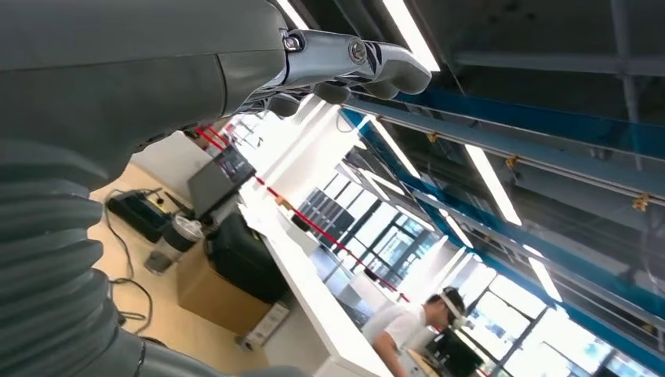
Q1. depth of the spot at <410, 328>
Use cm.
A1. 200 cm

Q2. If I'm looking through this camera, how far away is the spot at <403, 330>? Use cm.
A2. 198 cm

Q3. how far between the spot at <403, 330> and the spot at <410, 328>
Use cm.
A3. 5 cm

